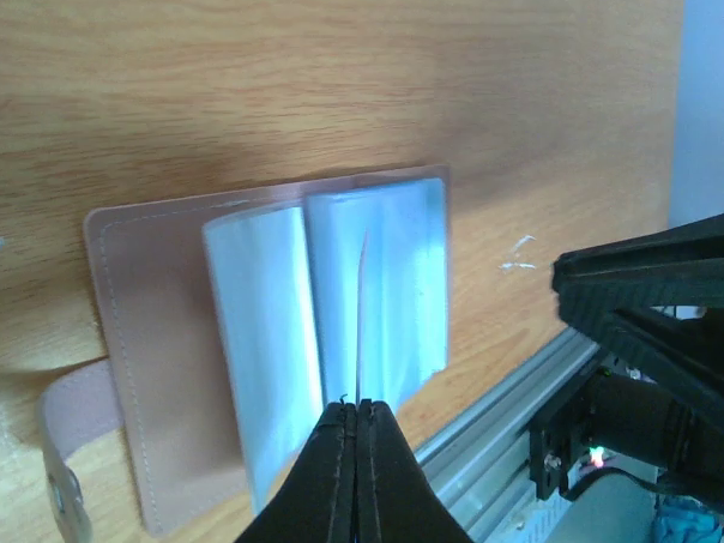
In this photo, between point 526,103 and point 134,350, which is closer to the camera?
point 134,350

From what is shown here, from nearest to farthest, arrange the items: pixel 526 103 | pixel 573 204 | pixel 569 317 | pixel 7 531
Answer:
pixel 7 531, pixel 569 317, pixel 526 103, pixel 573 204

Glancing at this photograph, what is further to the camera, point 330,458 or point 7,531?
point 7,531

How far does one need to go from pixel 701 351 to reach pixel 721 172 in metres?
0.50

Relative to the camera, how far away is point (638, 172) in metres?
0.45

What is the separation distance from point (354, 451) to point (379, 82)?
15.9 cm

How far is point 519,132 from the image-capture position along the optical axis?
279mm

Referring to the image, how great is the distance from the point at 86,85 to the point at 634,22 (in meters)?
0.44

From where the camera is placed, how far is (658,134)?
0.48 m

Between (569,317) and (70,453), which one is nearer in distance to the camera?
(70,453)

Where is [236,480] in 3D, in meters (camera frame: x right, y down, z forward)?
(-0.045, 0.075, 0.169)

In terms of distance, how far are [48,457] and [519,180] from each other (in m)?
0.27

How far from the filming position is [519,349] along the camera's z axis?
0.32m

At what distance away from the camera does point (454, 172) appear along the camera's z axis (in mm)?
238

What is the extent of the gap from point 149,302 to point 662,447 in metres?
0.37

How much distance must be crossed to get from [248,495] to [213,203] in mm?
108

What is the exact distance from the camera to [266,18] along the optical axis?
0.15 meters

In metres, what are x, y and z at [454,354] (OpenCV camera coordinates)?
(0.051, 0.046, 0.261)

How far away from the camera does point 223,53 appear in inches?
5.64

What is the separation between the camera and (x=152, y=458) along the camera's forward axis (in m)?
0.14

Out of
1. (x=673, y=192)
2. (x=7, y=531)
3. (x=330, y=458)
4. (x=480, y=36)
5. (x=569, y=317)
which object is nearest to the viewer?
(x=330, y=458)

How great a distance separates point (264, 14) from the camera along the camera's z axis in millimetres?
151

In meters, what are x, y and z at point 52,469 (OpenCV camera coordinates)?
(-0.083, 0.053, 0.124)
